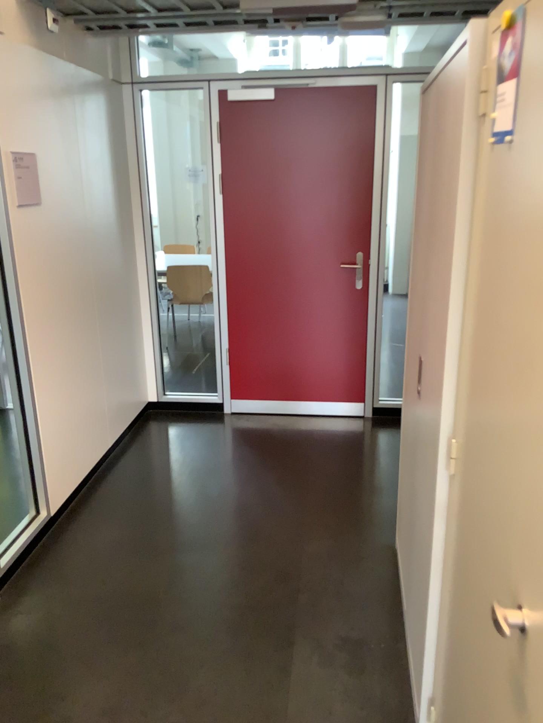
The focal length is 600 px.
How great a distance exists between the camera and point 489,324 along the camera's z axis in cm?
109

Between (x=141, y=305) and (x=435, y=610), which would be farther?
(x=141, y=305)

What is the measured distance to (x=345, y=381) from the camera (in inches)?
161

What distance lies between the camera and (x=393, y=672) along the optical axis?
199 centimetres

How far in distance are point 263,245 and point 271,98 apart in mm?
878

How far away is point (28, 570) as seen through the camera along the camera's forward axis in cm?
253

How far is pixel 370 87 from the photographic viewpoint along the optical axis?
3543mm

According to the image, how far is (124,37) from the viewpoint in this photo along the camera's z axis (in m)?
3.17

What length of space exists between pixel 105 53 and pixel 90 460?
2.23m

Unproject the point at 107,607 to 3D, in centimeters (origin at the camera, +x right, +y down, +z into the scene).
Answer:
(-63, 98, 231)

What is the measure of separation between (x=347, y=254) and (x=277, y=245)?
46 cm

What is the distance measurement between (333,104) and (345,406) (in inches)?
76.8

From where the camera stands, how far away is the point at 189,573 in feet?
8.22

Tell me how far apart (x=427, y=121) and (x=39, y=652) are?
2.23 metres

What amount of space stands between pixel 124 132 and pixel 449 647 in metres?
3.22

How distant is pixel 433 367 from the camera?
1761 mm

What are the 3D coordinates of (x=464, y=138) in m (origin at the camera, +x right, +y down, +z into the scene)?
(0.40, -0.44, 1.24)

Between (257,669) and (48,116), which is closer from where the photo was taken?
(257,669)

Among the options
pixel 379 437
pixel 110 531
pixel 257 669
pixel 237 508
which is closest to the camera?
pixel 257 669

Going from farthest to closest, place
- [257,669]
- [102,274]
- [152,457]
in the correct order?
1. [152,457]
2. [102,274]
3. [257,669]

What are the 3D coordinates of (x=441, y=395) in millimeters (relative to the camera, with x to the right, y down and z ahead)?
(409, 100, 1433)

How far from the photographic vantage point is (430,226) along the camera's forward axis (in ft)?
6.33

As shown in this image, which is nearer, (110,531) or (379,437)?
(110,531)
